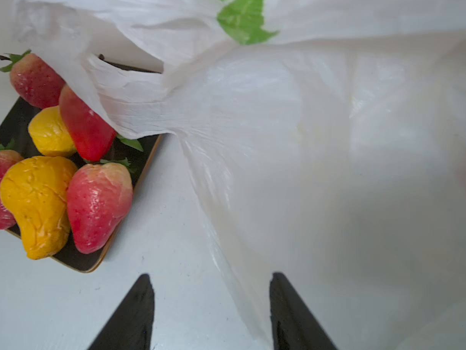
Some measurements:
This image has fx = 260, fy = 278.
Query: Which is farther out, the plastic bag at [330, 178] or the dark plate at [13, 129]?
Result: dark plate
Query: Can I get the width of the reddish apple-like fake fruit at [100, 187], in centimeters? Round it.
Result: 5
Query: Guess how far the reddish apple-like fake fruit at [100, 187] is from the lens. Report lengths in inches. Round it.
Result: 8
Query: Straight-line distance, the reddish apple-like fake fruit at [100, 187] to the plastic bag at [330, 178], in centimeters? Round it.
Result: 20
